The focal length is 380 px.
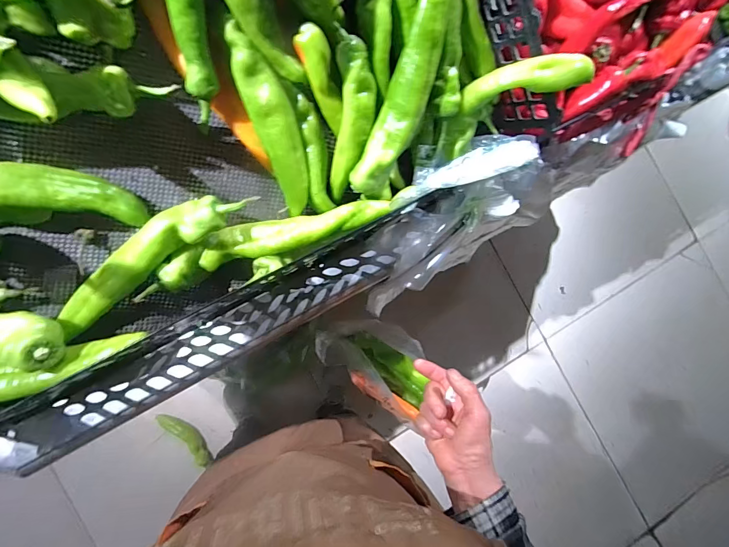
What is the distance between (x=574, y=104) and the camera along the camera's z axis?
0.51 metres

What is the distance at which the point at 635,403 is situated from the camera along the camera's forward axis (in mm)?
1571

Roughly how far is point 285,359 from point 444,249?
847 mm

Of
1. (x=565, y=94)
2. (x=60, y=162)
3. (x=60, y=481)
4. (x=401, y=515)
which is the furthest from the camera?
(x=60, y=481)

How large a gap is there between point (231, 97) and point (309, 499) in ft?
1.27

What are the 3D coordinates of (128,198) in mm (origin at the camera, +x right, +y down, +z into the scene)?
(-246, -79, 393)

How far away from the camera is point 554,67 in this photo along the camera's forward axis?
384mm

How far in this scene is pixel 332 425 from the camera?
0.70 m

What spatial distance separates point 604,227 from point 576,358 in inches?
21.58

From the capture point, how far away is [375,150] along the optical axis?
0.41m

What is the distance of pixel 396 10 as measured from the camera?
0.38 meters

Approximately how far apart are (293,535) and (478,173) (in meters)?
0.37

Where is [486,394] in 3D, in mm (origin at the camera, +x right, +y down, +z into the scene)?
(466, 460, 1433)

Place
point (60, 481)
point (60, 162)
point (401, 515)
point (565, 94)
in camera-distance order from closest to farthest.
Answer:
point (401, 515), point (60, 162), point (565, 94), point (60, 481)

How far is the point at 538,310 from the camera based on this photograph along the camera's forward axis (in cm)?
150.5

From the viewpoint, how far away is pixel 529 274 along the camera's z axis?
4.882 ft

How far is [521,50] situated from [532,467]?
1.51m

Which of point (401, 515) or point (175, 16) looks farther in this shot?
point (175, 16)

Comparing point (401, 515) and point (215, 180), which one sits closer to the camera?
point (401, 515)

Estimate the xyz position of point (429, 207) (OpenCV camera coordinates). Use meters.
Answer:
(0.090, -0.091, 0.522)

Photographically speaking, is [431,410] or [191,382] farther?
[191,382]

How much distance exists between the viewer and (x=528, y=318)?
1480 millimetres

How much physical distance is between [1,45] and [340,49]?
26.4cm
